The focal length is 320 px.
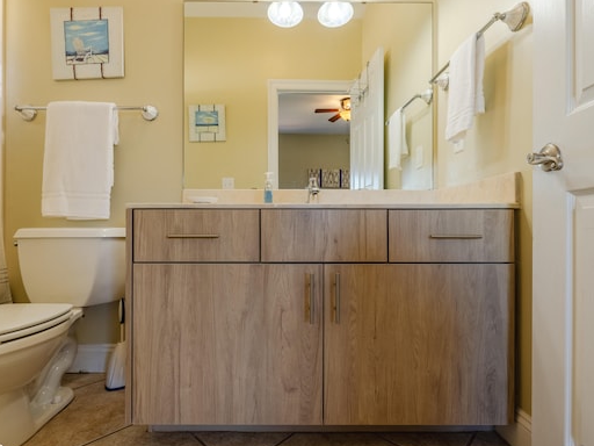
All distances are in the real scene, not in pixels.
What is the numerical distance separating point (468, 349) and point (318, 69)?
1340 millimetres

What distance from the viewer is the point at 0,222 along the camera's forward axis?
4.80 ft

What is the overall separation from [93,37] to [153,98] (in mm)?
407

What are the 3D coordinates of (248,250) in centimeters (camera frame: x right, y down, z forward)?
(-15, 9, 100)

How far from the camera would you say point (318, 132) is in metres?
1.56

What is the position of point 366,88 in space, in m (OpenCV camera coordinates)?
(0.34, -0.66, 1.58)

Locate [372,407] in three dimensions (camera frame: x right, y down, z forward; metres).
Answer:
(0.24, 0.58, 1.01)

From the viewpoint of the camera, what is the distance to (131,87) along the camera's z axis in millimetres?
1594

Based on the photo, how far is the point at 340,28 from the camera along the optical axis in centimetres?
156

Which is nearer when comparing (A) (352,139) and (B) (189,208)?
(B) (189,208)

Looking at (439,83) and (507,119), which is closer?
(507,119)

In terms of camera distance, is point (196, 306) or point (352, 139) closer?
point (196, 306)

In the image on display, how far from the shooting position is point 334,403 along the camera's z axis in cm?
100

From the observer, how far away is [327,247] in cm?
101

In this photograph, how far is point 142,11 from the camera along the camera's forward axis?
1580 mm

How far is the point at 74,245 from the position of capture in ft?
4.29

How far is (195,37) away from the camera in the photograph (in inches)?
61.5

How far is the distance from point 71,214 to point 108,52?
0.82m

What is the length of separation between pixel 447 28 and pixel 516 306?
1.25 metres

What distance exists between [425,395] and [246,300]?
0.63 m

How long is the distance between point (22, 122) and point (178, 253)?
1.30m
